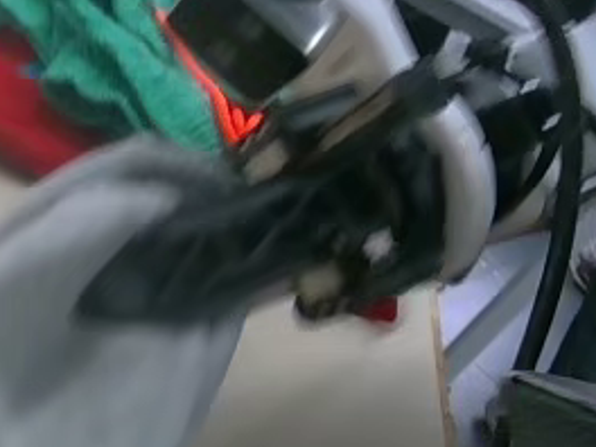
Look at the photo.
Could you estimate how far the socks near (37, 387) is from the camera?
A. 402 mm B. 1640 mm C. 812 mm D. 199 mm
D
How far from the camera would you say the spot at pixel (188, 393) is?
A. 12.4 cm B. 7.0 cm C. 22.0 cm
C
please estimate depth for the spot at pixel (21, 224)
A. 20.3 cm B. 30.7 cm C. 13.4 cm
A
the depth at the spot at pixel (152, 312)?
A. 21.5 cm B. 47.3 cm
A
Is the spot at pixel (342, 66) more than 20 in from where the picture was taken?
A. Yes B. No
B
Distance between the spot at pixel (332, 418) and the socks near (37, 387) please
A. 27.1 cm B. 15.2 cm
B
